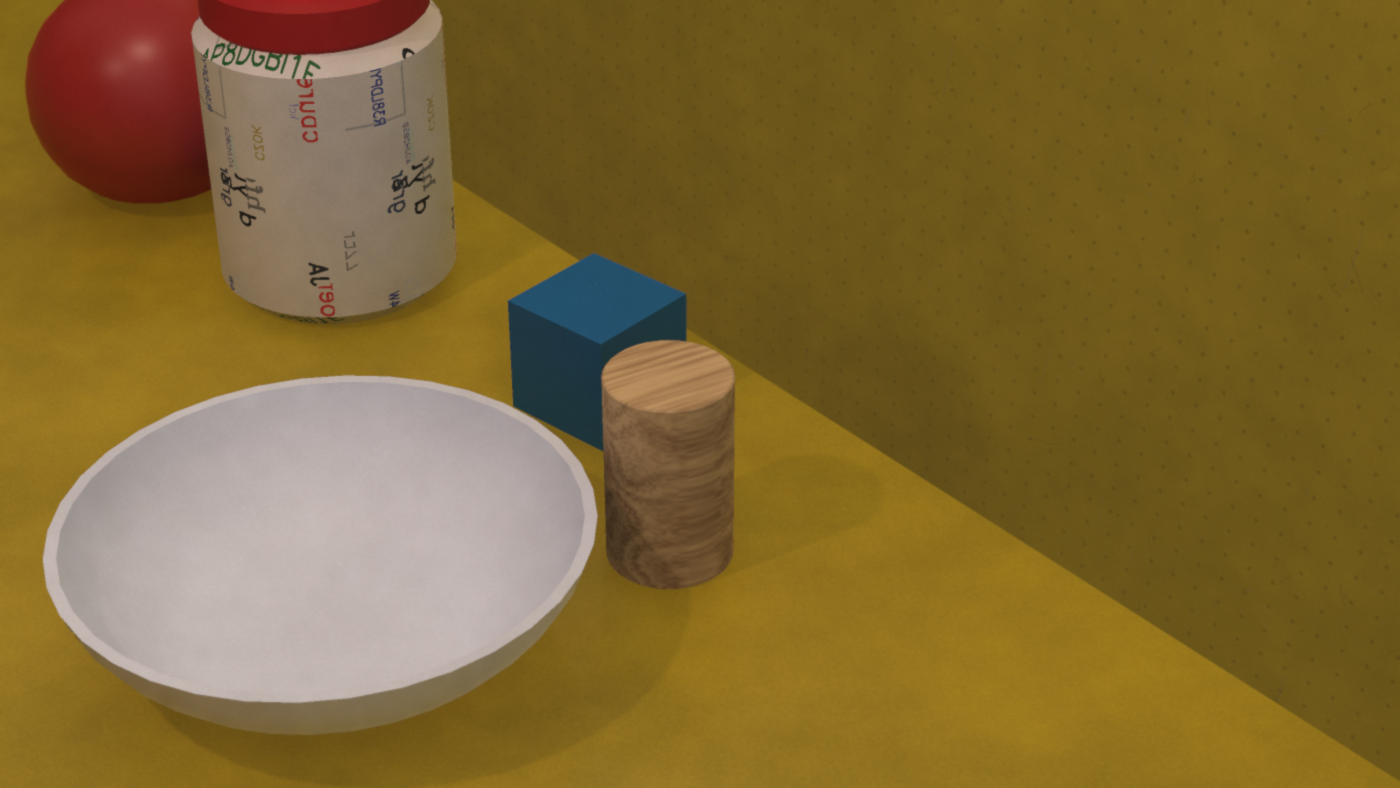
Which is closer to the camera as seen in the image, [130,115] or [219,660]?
[219,660]

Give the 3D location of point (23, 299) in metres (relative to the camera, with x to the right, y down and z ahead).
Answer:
(-0.203, -0.028, 0.707)

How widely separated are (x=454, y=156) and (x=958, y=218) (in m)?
0.412

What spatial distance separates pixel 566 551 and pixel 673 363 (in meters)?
0.053

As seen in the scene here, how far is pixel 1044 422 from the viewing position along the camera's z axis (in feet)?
3.332

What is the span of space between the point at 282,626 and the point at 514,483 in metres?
0.068

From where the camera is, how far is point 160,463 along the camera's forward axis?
59.0cm

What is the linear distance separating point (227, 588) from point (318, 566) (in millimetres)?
23

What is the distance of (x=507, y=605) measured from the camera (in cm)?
57.0

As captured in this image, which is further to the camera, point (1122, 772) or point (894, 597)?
point (894, 597)

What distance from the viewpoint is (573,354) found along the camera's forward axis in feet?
2.067

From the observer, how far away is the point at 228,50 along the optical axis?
2.140 feet

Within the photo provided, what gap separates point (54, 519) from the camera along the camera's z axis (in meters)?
0.557

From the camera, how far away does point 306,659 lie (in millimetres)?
559

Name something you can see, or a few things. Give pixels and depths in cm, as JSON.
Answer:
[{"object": "bowl", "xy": [321, 551], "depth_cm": 59.5}, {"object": "block", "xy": [583, 338], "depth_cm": 62.4}]

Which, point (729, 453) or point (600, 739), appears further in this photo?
point (729, 453)

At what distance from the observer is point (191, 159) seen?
72.6 centimetres

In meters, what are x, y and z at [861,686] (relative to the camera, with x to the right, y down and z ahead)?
(0.038, 0.069, 0.557)
